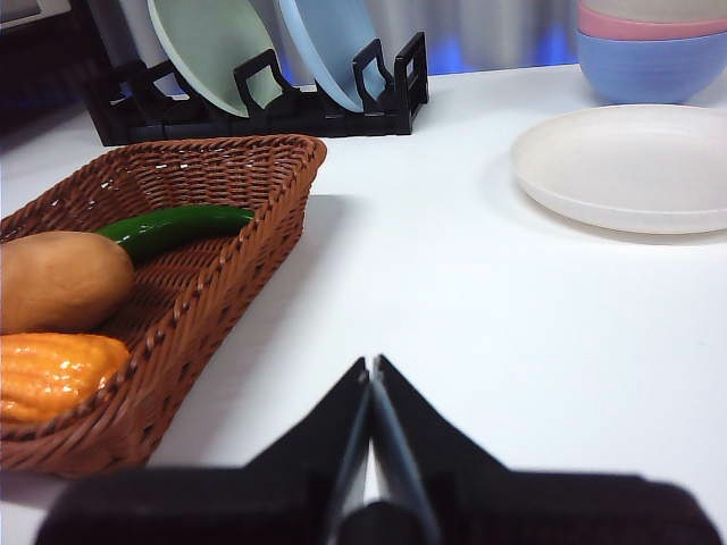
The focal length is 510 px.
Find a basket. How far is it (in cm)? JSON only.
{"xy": [193, 292], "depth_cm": 24.6}
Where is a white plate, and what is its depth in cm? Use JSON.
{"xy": [634, 167], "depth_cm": 41.9}
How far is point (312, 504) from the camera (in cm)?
6.2
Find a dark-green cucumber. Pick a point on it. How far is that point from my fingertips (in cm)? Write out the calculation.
Where the fingertips would meet: pixel (372, 369), depth ≈ 13.4 cm
Dark-green cucumber: pixel (150, 233), depth ≈ 36.2 cm
Forward = object depth − fingertip depth = 36.2 − 13.4 = 22.8 cm
Right of the fingertips ≈ -15.6 cm
Down from the fingertips ≈ -5.2 cm
Distance = √(forward² + right² + down²) = √(22.8² + (-15.6)² + (-5.2)²) = 28.1 cm
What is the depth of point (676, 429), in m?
0.224
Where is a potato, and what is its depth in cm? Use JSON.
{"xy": [66, 278], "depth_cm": 27.2}
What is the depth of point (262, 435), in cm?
25.3
